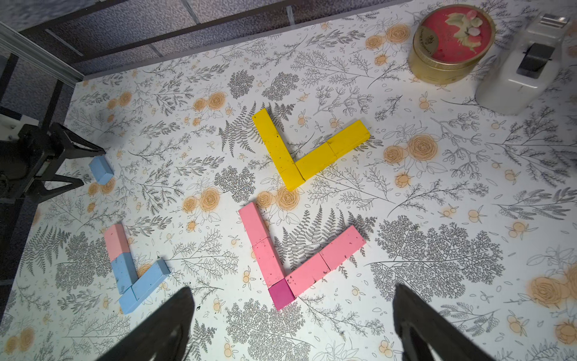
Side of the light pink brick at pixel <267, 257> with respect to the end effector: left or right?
left

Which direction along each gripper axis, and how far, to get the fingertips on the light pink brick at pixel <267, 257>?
38 millimeters to the left, then 144 millimeters down, then 163 millimeters forward

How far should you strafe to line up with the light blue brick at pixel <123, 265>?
306 millimeters to the left

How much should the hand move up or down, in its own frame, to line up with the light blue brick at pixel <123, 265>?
200 millimeters down

